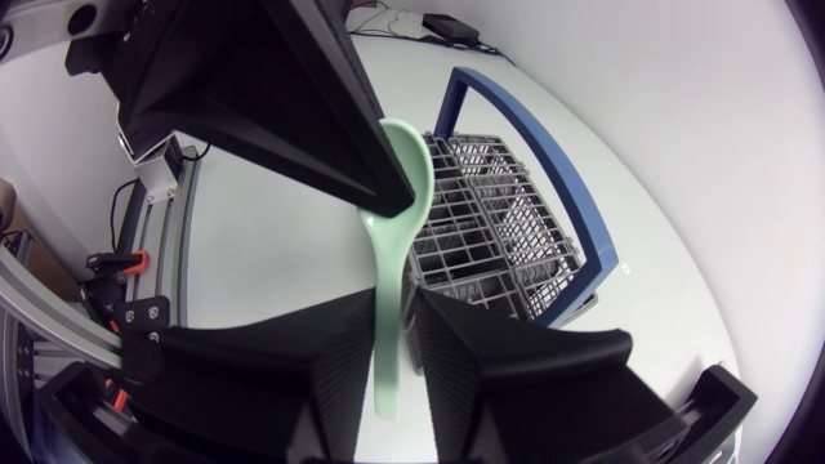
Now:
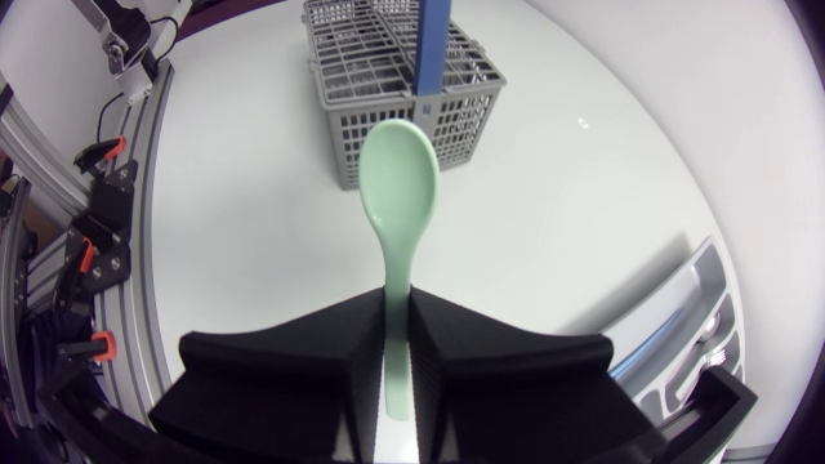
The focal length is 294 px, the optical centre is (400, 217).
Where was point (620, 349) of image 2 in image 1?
out of view
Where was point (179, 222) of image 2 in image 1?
hidden
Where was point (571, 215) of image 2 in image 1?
hidden
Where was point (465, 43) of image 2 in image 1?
[562, 242]
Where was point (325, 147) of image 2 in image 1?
hidden
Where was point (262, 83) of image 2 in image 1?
[310, 214]
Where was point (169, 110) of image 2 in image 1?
[197, 219]
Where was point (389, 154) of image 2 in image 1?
moved
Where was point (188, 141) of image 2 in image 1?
[226, 276]
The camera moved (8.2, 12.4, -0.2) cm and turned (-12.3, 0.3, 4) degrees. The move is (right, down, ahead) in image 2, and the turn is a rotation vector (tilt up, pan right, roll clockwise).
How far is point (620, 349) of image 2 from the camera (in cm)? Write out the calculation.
Same point in image 1: out of view, so can't triangulate
Depth ≈ 22.9 cm
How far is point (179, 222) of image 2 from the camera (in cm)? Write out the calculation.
Same point in image 1: hidden, so can't triangulate
Depth ≈ 26.4 cm
